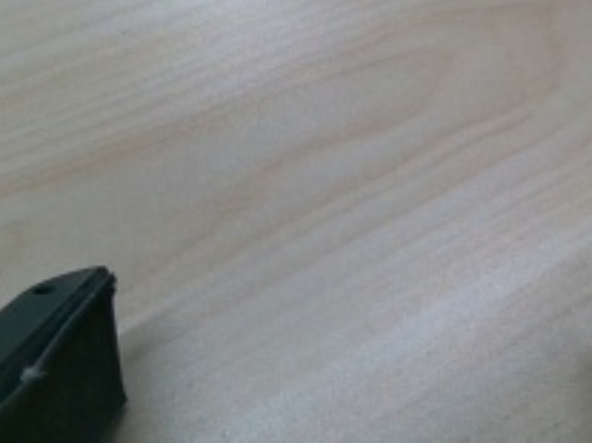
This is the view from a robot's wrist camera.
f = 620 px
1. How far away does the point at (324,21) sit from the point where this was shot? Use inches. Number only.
5.8
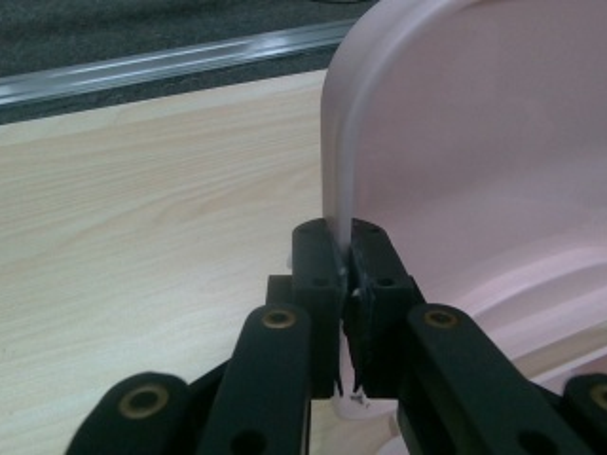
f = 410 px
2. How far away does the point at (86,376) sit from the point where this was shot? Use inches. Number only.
10.7
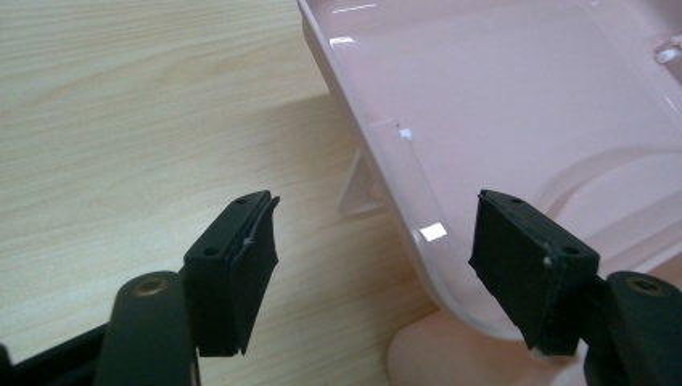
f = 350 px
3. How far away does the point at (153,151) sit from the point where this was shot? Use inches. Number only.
8.0
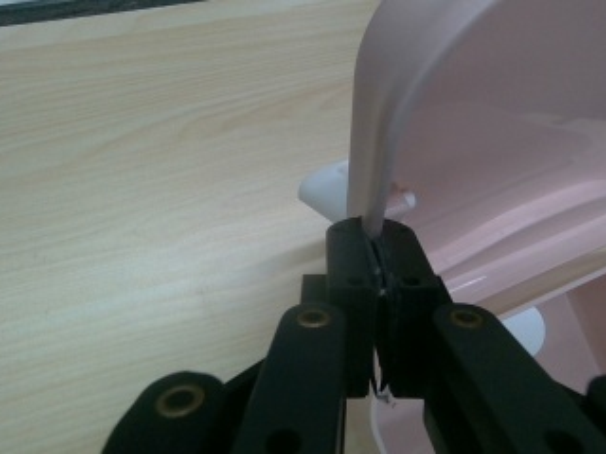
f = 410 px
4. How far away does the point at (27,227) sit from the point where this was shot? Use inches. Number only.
11.8
